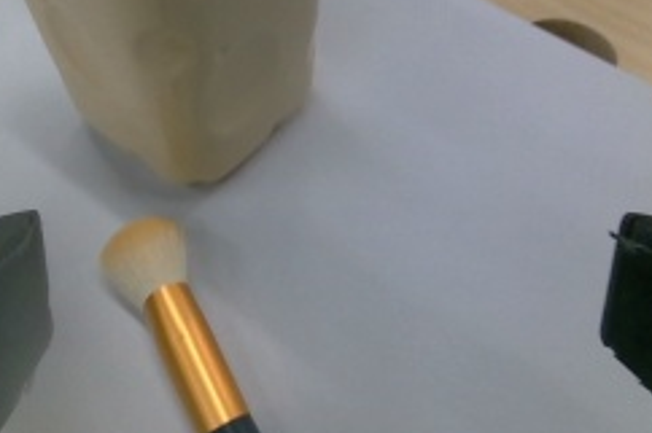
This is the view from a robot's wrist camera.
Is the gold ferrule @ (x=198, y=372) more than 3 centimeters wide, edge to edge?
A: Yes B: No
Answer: B: No
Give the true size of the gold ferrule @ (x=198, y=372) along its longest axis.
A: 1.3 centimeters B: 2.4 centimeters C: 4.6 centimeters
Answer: C: 4.6 centimeters
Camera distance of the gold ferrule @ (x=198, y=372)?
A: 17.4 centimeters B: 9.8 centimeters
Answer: A: 17.4 centimeters
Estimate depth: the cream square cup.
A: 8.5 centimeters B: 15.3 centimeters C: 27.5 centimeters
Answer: B: 15.3 centimeters
